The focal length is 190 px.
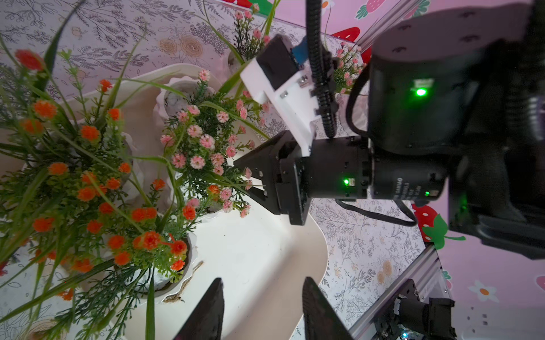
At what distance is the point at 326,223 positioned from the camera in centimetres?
42.1

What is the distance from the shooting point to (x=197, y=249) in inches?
11.17

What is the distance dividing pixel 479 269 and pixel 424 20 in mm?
777

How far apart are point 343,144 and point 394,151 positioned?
43 millimetres

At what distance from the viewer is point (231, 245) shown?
30.9 cm

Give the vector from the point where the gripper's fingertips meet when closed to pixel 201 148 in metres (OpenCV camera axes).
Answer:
(-0.051, -0.071, 0.055)

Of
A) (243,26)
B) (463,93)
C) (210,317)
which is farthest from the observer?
(243,26)

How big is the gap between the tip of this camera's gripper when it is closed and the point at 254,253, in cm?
24.3

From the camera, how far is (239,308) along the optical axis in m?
0.296

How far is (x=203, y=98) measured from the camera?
0.204 metres

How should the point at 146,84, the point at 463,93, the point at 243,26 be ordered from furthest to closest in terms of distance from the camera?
1. the point at 243,26
2. the point at 146,84
3. the point at 463,93

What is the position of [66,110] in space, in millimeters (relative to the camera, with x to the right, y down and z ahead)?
(-167, -53, 160)

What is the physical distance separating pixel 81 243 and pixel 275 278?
27.6 cm

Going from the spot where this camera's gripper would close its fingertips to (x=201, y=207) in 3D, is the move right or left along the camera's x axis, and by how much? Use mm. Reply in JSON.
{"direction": "left", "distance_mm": 55}

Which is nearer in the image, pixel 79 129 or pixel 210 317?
pixel 210 317

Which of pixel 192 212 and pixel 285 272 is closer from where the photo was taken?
pixel 192 212

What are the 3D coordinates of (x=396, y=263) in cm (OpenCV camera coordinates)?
(35.5, 22.1, 51.7)

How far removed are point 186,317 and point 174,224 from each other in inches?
7.30

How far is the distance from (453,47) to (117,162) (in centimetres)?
21.5

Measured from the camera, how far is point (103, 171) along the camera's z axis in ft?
0.466

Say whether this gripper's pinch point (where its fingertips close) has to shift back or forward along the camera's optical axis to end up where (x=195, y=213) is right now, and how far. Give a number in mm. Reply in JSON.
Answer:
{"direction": "forward", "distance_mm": 64}

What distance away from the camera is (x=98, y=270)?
0.457 ft

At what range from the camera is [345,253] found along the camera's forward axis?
1.417 feet

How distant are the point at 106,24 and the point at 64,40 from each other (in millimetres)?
61

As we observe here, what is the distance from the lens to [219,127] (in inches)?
8.00

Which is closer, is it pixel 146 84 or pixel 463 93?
pixel 463 93

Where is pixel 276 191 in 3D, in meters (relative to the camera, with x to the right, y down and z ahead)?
(0.009, 0.014, 0.176)
